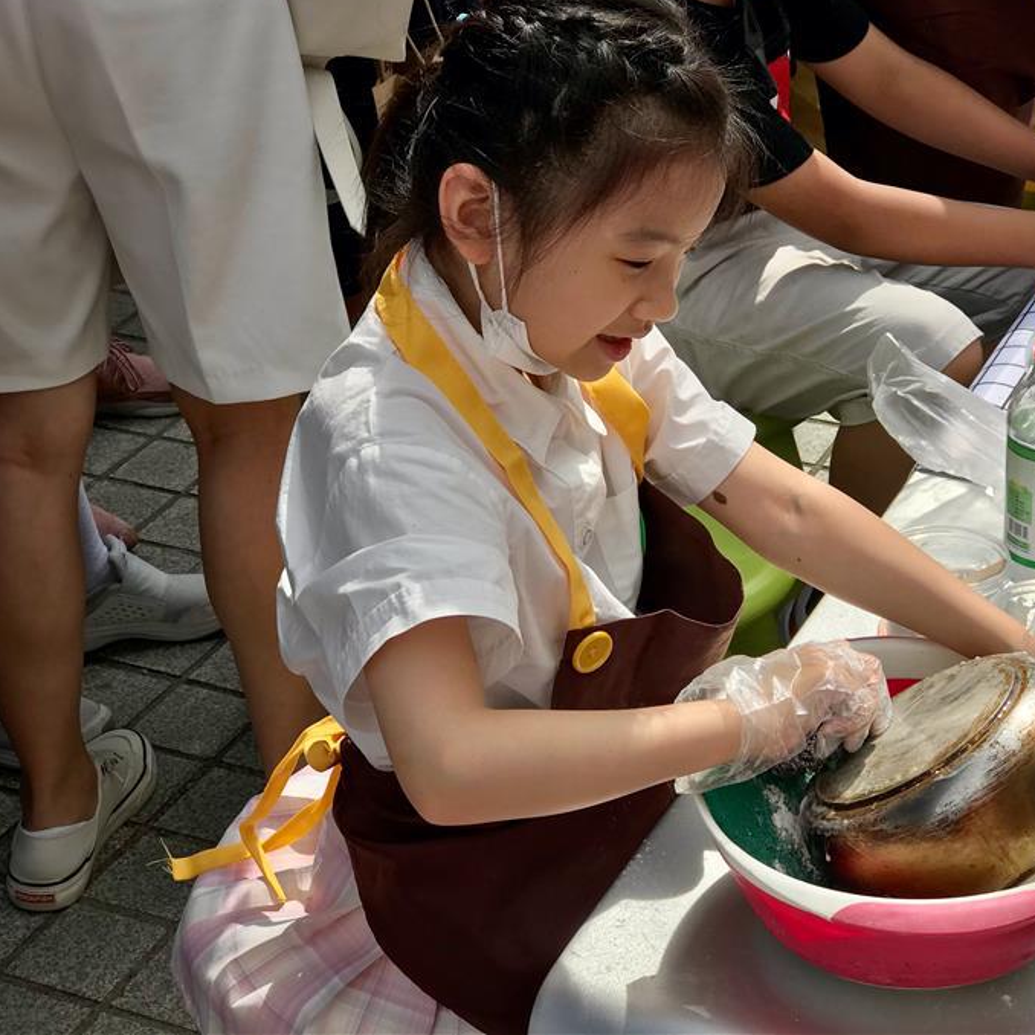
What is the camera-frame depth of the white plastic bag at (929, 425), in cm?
164.5
